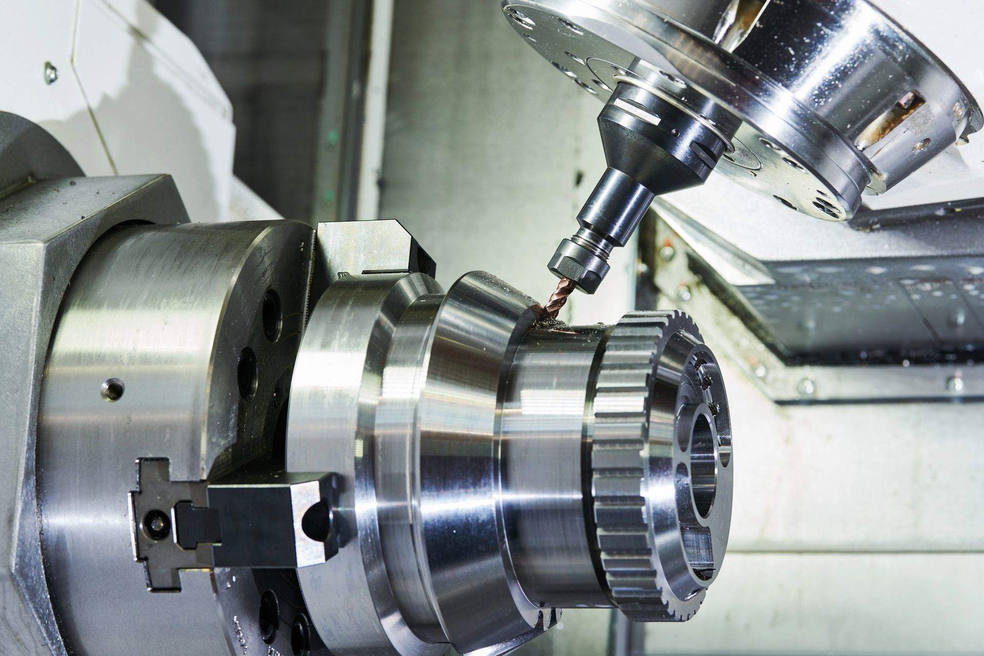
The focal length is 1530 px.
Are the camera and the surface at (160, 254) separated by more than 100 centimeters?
no

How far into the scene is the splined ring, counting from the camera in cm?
74.0

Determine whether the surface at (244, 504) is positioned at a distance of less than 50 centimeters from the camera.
no

